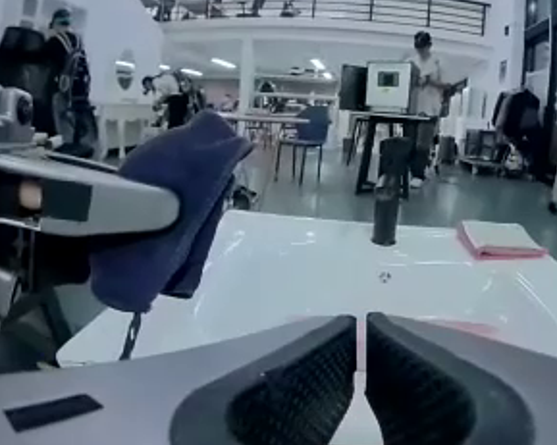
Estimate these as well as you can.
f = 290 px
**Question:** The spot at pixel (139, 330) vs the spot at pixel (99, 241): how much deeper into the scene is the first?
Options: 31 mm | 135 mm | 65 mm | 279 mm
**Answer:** 135 mm

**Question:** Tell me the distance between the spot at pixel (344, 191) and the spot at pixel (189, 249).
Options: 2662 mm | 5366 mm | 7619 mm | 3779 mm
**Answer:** 2662 mm

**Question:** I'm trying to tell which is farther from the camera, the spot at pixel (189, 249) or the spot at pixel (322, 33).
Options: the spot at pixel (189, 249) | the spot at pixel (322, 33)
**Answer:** the spot at pixel (322, 33)

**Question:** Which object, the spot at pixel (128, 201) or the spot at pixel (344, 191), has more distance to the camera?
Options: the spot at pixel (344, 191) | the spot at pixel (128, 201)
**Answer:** the spot at pixel (344, 191)

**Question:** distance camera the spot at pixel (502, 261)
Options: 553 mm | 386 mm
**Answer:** 386 mm

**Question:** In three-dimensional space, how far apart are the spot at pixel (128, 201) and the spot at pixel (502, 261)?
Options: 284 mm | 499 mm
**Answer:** 499 mm

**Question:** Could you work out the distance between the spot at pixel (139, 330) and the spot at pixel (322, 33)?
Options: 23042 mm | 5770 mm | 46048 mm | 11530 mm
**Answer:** 5770 mm

